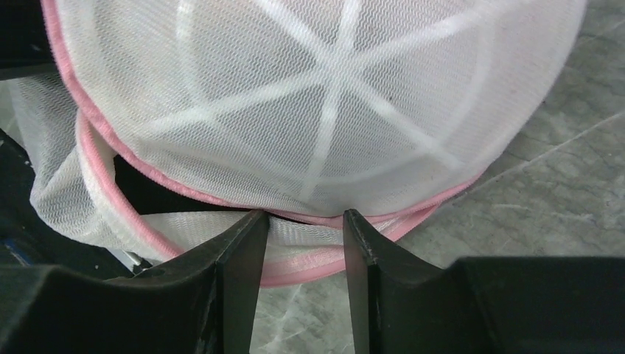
### How big is the gap between the gripper tips and the laundry bag at x=302, y=110, in centimetres?
roughly 6.4 centimetres

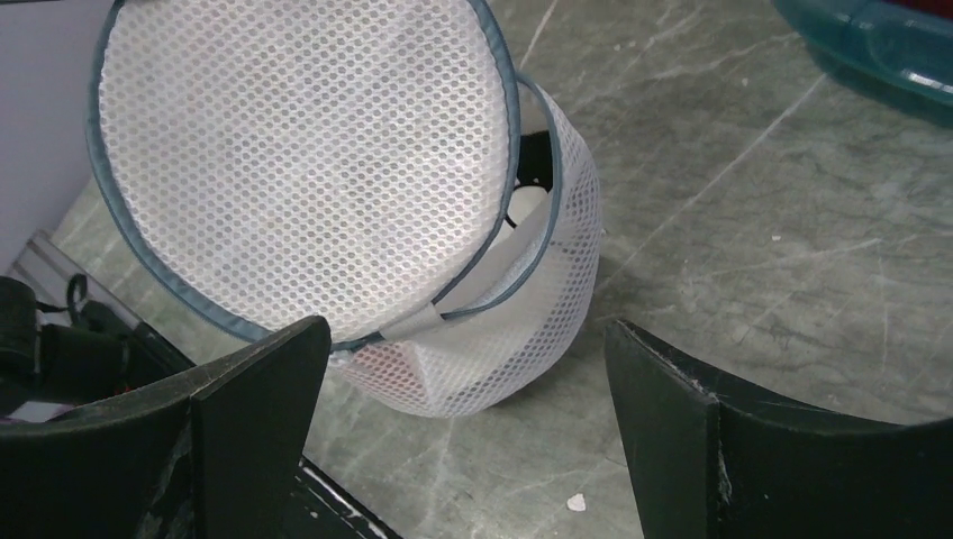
### How big is the gap between the gripper tips and the round white laundry bag at x=306, y=137, in centimetres?
roughly 10.3 centimetres

